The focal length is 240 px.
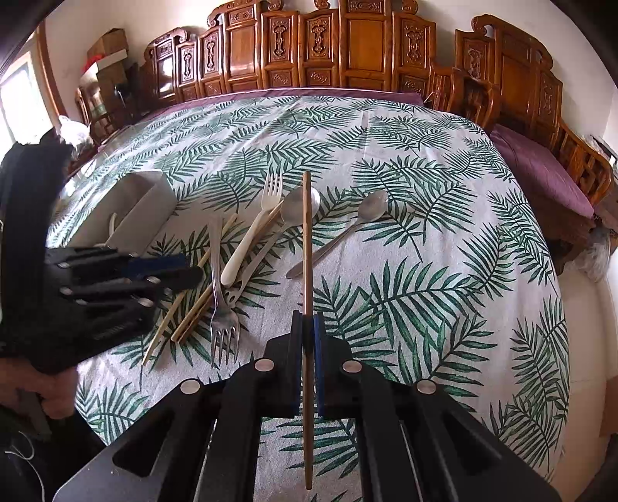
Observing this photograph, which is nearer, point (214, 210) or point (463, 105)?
point (214, 210)

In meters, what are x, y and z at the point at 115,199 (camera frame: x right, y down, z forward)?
(-0.308, -0.098, 0.279)

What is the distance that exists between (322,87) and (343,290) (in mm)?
1239

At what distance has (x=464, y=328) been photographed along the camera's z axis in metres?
0.170

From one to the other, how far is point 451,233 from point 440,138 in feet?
0.895

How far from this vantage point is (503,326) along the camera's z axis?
0.163 m

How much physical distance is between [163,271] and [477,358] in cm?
26.0

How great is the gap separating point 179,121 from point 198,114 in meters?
0.066

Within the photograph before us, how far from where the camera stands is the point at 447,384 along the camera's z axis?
14.5 cm

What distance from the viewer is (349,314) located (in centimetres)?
19.1

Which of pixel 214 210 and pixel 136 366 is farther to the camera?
pixel 214 210

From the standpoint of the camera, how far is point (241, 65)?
1.022 metres

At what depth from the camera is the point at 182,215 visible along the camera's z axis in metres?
0.285

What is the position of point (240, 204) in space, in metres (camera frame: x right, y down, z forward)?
(-0.085, -0.070, 0.285)

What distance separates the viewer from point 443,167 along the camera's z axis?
0.309 m

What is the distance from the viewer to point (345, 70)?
92.3cm

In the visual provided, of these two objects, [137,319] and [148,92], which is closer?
[137,319]

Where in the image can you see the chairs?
(367, 50)
